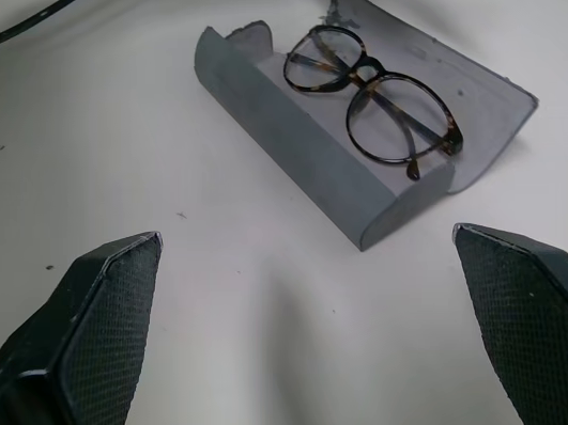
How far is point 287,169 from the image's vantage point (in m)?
0.224

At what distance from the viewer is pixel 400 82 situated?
10.83 inches

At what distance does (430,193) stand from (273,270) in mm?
89

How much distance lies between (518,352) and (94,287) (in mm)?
74

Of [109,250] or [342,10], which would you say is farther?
[342,10]

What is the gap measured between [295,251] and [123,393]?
0.440ft

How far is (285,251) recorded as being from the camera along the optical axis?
20.1 centimetres

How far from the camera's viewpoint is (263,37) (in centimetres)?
28.5

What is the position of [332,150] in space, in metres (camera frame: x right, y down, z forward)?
(0.022, -0.029, 0.199)

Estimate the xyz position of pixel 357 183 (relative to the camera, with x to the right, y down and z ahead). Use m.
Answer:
(0.033, -0.013, 0.193)

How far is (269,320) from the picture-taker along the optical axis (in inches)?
7.00

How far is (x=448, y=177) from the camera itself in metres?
0.222

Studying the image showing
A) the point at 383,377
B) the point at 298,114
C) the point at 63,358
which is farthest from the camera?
the point at 298,114

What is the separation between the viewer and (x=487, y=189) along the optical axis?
230 mm

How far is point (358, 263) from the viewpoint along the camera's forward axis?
19.9cm

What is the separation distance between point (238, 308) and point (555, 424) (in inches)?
5.11

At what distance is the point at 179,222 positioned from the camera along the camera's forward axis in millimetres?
208

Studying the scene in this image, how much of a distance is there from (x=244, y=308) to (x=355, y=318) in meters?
0.047

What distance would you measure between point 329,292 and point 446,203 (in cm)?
8.4

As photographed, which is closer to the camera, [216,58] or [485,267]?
[485,267]

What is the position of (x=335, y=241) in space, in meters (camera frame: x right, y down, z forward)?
(0.025, 0.014, 0.207)

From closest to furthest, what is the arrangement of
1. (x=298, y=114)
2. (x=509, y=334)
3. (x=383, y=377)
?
(x=509, y=334) → (x=383, y=377) → (x=298, y=114)

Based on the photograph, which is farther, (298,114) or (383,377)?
(298,114)
